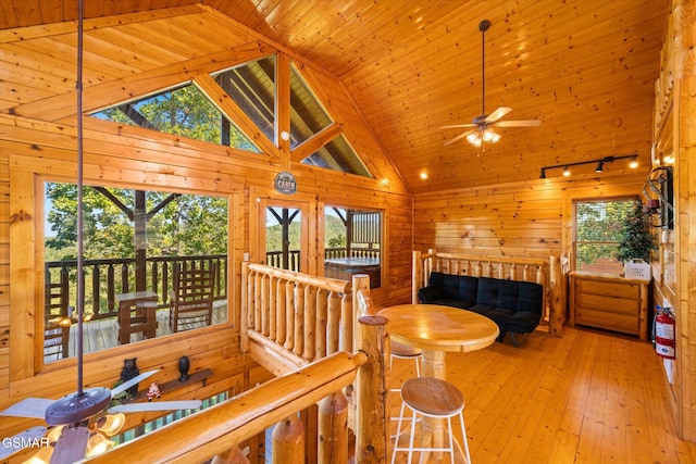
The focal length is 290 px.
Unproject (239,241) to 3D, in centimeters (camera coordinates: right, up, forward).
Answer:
(-140, -13, 372)

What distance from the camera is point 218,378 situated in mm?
3480

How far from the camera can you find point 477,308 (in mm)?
4027

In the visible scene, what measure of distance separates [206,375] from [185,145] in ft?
8.85

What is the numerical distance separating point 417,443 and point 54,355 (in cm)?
330

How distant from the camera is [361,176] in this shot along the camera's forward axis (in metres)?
5.44

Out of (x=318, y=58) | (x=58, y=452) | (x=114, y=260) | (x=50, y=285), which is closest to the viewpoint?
(x=58, y=452)

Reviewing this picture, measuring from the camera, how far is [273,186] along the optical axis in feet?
13.4

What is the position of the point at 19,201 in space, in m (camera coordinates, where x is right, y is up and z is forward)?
(-2.82, 0.26, 2.46)

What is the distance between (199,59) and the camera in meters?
3.48

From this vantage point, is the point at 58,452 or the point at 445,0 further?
the point at 445,0

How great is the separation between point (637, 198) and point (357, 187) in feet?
14.1

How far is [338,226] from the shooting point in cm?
621

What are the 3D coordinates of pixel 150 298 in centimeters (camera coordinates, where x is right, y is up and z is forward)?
(-236, -79, 343)

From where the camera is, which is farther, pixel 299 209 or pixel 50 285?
pixel 299 209

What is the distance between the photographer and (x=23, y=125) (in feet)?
8.18

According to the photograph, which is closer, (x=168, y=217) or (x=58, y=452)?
(x=58, y=452)

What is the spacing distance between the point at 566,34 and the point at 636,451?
412 cm

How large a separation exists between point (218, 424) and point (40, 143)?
335 centimetres

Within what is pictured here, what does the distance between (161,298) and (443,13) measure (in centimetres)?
495

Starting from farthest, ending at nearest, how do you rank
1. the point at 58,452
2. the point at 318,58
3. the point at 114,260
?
the point at 318,58, the point at 114,260, the point at 58,452

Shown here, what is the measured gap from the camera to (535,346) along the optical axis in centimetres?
372

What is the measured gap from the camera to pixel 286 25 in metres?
3.76
